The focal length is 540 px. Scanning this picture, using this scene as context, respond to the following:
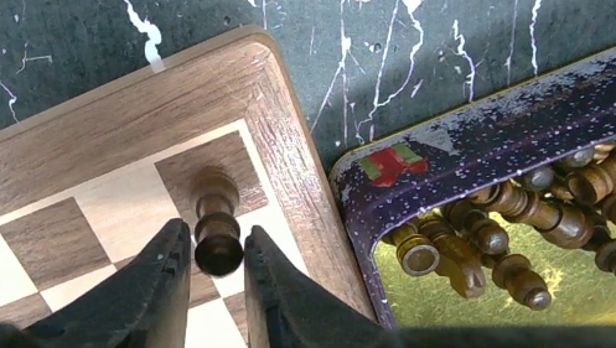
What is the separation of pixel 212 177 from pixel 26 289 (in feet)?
0.270

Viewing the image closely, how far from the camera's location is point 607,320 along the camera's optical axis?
0.269 meters

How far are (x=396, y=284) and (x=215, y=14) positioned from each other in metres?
0.134

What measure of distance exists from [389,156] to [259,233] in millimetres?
80

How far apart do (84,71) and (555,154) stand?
15.5 cm

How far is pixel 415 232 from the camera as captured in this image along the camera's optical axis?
204mm

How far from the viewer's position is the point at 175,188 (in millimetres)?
180

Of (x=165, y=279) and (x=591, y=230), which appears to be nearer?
(x=165, y=279)

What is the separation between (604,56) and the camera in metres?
0.213

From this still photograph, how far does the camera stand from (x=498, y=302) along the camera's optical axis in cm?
25.3

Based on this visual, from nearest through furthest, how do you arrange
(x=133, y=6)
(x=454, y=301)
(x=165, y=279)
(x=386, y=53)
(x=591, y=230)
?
1. (x=165, y=279)
2. (x=133, y=6)
3. (x=386, y=53)
4. (x=591, y=230)
5. (x=454, y=301)

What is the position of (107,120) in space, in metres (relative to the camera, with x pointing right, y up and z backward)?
(-0.065, 0.017, -0.167)

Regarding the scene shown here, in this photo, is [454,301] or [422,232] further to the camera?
[454,301]

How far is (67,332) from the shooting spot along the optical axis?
69 millimetres

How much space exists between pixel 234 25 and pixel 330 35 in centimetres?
3.5

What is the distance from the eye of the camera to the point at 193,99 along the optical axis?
0.170 meters

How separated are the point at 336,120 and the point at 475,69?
0.179ft

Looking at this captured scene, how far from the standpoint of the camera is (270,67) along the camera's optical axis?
17.1cm

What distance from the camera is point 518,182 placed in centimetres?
20.4

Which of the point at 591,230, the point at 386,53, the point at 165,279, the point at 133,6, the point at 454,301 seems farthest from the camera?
the point at 454,301

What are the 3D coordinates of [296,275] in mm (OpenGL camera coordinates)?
(-2, -19, -103)

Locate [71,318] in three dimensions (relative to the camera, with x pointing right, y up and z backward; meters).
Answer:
(-0.035, -0.022, -0.075)

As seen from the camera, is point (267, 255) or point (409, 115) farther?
point (409, 115)
